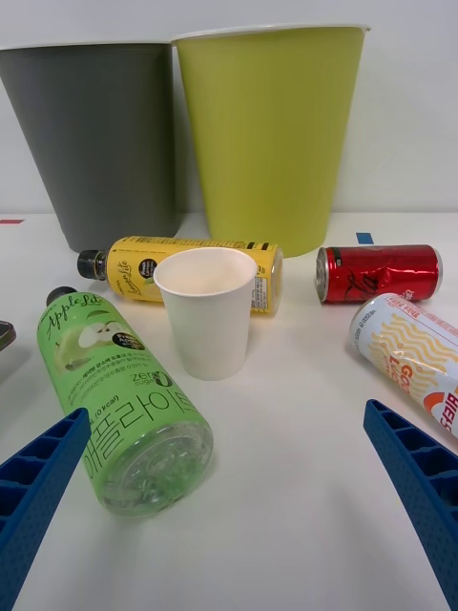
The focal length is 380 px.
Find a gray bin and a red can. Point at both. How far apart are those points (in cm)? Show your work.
Gray bin: pixel (102, 138), depth ~ 40.0 cm
Red can: pixel (352, 272), depth ~ 33.5 cm
Offset across the image ~ 28.8 cm
Depth offset = 40.0 - 33.5 = 6.5 cm
Distance = sqrt(offset across the image**2 + depth offset**2) = sqrt(28.8**2 + 6.5**2) = 29.5 cm
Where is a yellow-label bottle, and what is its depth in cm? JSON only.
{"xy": [133, 265], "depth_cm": 35.0}
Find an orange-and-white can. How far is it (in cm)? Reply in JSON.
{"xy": [420, 353], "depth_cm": 23.3}
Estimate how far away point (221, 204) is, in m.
0.443
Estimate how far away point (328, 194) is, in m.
0.446
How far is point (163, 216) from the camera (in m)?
0.498
